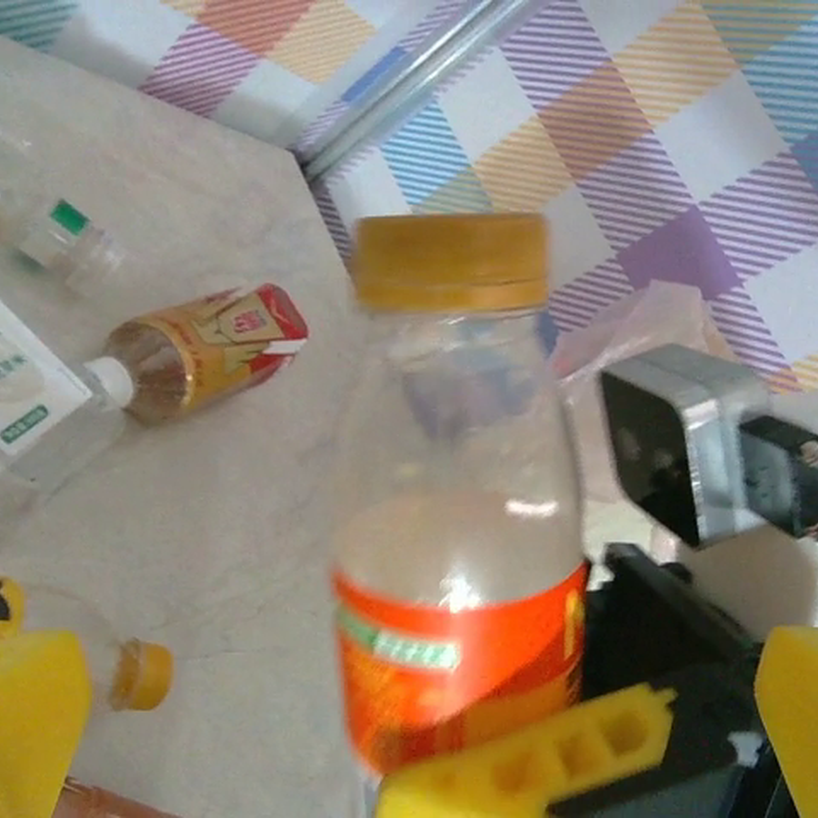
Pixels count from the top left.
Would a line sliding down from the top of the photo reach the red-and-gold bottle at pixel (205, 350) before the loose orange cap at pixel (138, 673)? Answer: yes
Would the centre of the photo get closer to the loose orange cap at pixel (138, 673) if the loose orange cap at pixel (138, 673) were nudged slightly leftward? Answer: no
